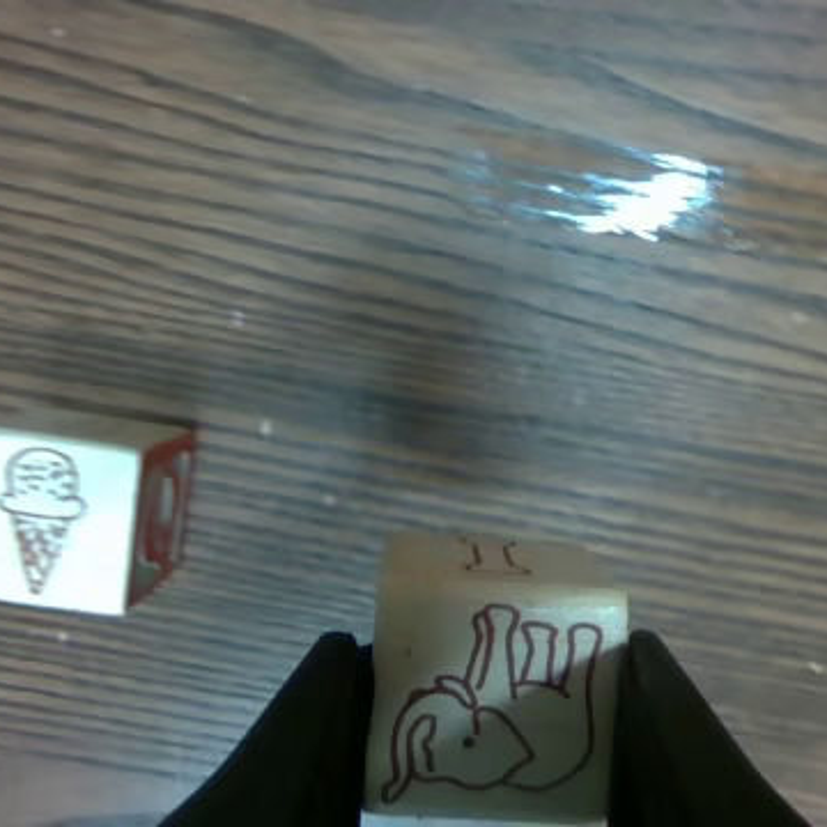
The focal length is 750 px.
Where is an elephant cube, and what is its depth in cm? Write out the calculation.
Position in the image: (499, 609)
Endpoints: (374, 672), (615, 687)
Size in the image = √((615 - 374)² + (687 - 672)²) = 241 px
True size ≈ 2.6 cm
Distance = focal length × true size / size in the image = 750 × 2.6 / 241 = 8.1 cm
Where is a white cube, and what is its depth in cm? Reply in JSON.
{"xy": [70, 481], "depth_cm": 12.4}
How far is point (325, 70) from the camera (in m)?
0.148
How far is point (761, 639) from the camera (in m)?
0.162
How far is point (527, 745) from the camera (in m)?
0.081
